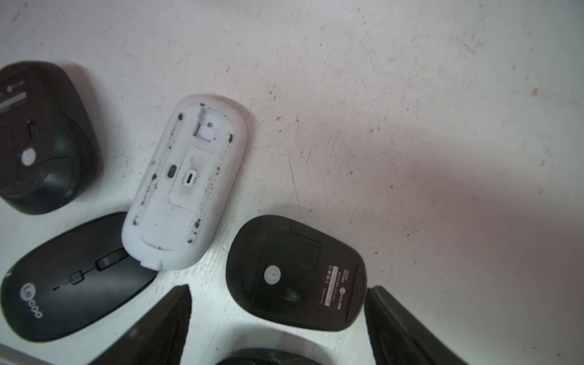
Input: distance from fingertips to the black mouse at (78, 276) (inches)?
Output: 5.6 inches
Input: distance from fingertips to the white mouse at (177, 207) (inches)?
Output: 3.4 inches
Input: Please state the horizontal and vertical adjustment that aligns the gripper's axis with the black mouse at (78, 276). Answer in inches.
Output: left 5.4 inches / down 1.0 inches
